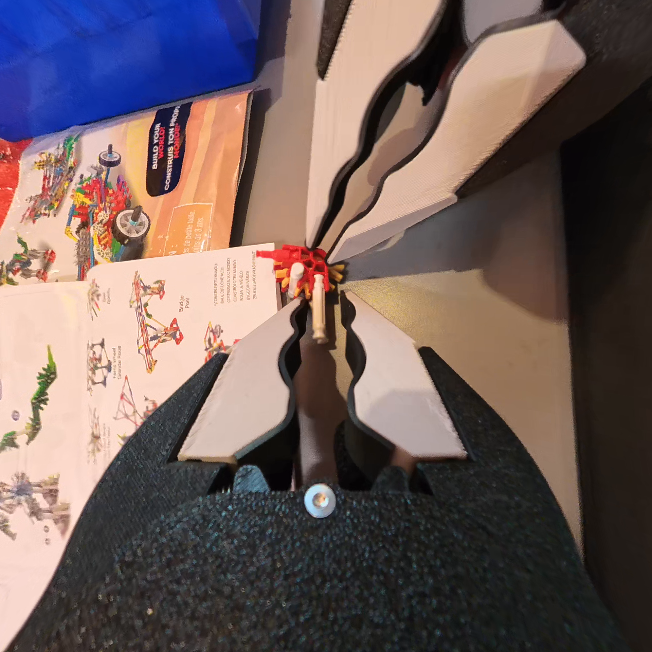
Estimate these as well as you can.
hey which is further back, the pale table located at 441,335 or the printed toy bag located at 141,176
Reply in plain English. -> Between the printed toy bag located at 141,176 and the pale table located at 441,335, the one that lies farther from the camera is the printed toy bag.
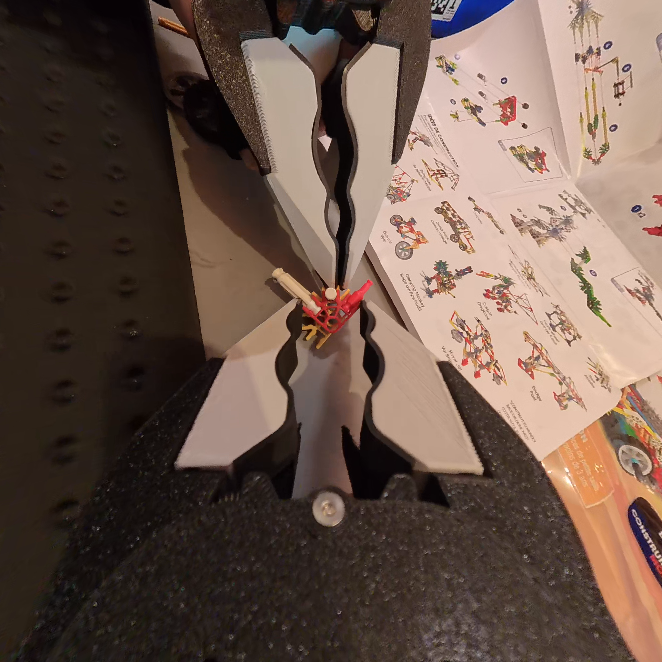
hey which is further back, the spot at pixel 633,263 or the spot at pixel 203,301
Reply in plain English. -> Between the spot at pixel 203,301 and the spot at pixel 633,263, the one that lies farther from the camera is the spot at pixel 633,263.
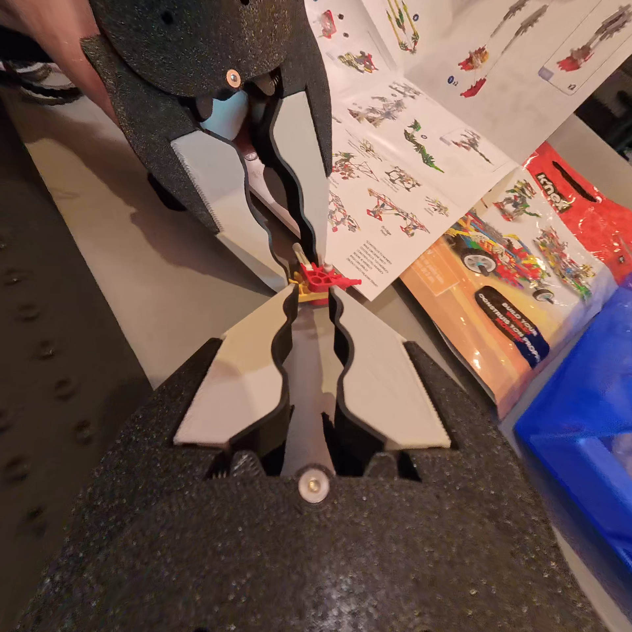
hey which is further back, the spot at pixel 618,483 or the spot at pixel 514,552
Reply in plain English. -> Between the spot at pixel 514,552 and the spot at pixel 618,483, the one that lies farther from the camera is the spot at pixel 618,483.
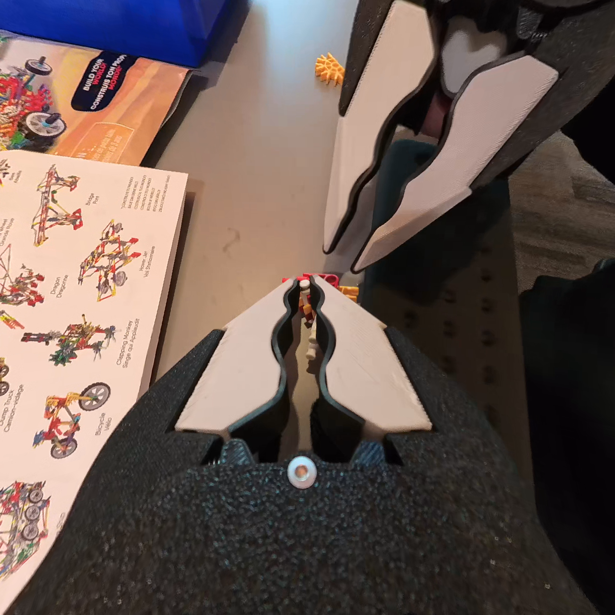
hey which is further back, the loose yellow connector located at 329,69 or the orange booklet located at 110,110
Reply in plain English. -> Between the orange booklet located at 110,110 and the loose yellow connector located at 329,69, the one that lies farther from the camera is the loose yellow connector.
